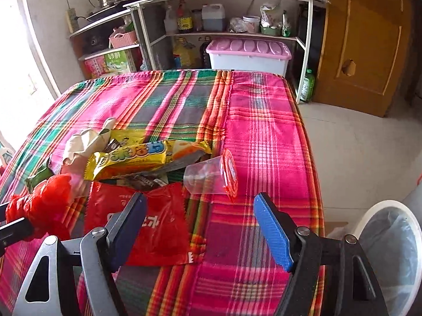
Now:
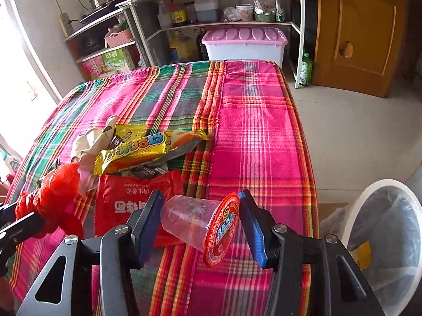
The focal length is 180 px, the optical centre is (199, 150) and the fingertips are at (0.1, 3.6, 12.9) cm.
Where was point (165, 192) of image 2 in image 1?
[164, 207]
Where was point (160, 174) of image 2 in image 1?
[159, 187]
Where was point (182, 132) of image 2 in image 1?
[184, 143]
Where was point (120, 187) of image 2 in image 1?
[114, 197]
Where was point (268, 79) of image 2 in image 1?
[276, 92]
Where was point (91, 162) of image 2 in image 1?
[83, 166]
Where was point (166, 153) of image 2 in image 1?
[166, 163]
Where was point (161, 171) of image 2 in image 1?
[160, 183]
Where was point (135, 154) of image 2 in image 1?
[132, 162]
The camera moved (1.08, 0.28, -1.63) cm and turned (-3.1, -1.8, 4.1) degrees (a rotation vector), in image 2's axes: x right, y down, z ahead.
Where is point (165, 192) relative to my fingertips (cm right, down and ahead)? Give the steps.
Same point in image 1: (164, 207)
Lens distortion: small
Without the rotation = (164, 207) rotated by (3.1, 1.8, -4.1) degrees = (174, 198)
Disparity in x = 174 - 165 = 9 px, too small to triangulate
Depth ~ 17.2 cm
Right of the camera ~ -3.3 cm
Down from the camera ~ 4.2 cm
Offset = (right, down, depth) - fingertips = (-3.3, 4.2, 17.2) - (0.1, 3.6, 12.9) = (-3.4, 0.6, 4.3) cm
Between the fingers? no
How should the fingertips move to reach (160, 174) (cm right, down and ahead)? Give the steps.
Same point in image 1: (159, 187)
Lens distortion: small
Without the rotation = (159, 187) rotated by (3.1, 1.8, -4.1) degrees = (168, 179)
Disparity in x = 168 - 160 = 8 px, too small to triangulate
Depth ~ 18.7 cm
Right of the camera ~ -4.2 cm
Down from the camera ~ 2.6 cm
Offset = (right, down, depth) - fingertips = (-4.2, 2.6, 18.7) - (0.1, 3.6, 12.9) = (-4.3, -1.0, 5.8) cm
Between the fingers? no
